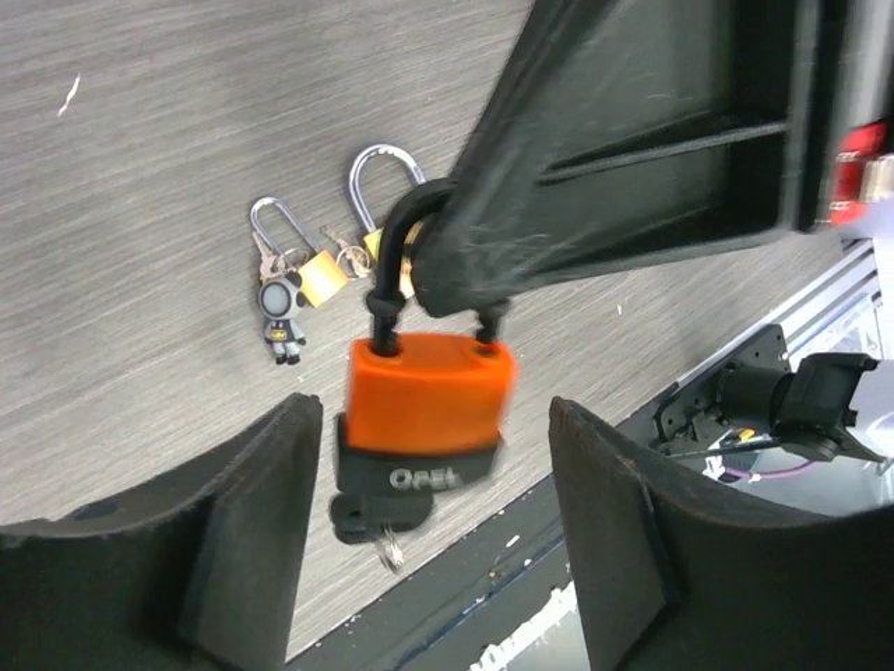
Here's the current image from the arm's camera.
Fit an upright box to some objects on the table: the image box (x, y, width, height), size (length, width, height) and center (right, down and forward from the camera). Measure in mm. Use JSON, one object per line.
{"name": "astronaut figurine keychain", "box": [250, 197, 57, 168], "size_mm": [102, 24, 25], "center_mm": [-104, -34, 340]}

